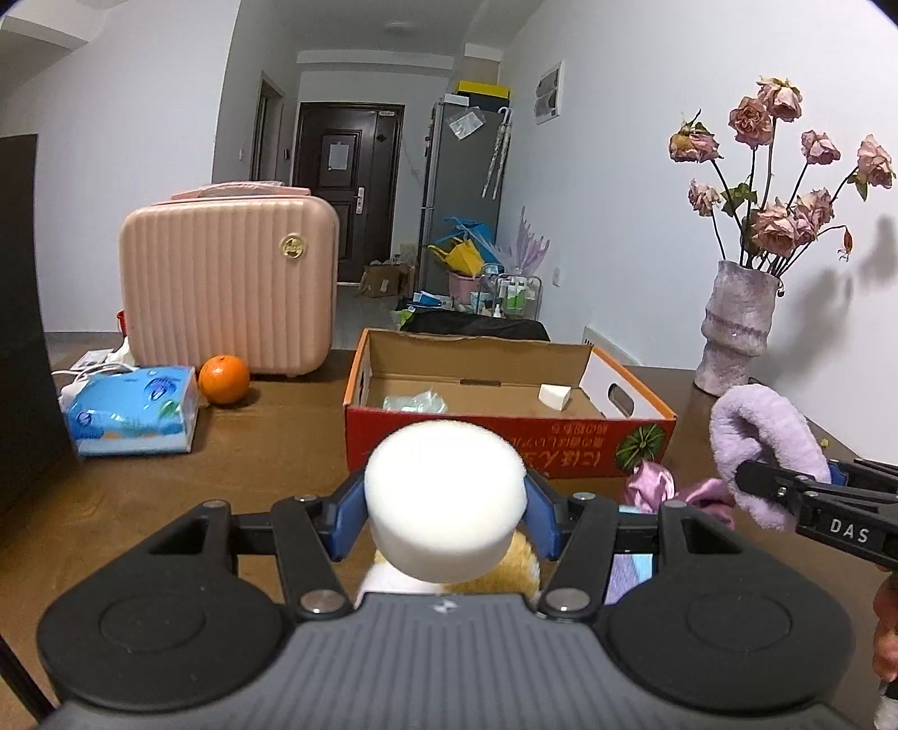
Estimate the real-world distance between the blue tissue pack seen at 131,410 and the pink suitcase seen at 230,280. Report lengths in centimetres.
21.1 cm

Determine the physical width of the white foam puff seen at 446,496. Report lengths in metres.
0.050 m

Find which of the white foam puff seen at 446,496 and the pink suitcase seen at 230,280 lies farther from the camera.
The pink suitcase

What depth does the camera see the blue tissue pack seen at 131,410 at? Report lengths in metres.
0.323 m

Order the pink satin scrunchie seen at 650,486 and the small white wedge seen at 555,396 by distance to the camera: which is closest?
The pink satin scrunchie

